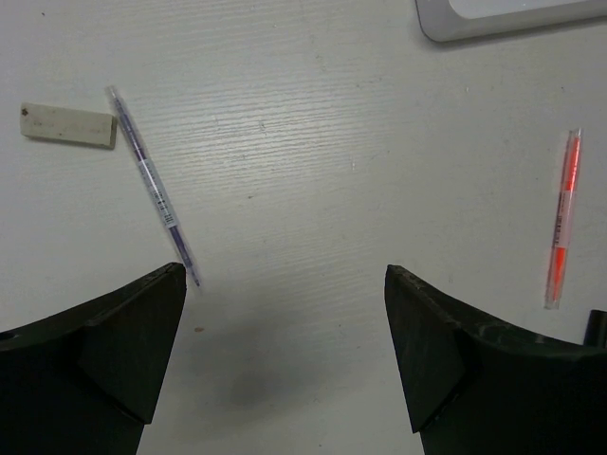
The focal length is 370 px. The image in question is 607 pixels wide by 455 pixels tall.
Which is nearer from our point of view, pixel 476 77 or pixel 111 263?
pixel 111 263

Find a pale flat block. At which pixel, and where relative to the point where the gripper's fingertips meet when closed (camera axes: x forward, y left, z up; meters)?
(68, 125), offset (0.085, 0.140, 0.084)

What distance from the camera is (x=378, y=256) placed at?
0.287 m

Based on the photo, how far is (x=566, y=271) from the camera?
318 millimetres

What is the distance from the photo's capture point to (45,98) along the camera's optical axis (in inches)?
9.50

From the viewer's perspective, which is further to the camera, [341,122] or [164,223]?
[341,122]

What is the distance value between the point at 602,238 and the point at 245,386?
32.9cm

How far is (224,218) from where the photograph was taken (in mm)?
265

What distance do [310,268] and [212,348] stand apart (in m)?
0.091

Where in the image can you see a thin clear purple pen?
[152,185]

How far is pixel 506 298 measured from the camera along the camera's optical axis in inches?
12.15

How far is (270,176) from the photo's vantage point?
270 mm

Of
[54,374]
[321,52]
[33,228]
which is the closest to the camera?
[54,374]

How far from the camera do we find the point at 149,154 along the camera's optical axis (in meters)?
0.254

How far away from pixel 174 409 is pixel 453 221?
255mm

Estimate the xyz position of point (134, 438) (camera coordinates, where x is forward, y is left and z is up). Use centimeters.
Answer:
(10.5, 4.6, -5.9)

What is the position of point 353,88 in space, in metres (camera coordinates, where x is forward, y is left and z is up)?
(0.278, -0.043, 0.107)

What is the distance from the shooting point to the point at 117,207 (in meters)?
0.252

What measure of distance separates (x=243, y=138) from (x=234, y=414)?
20.1cm
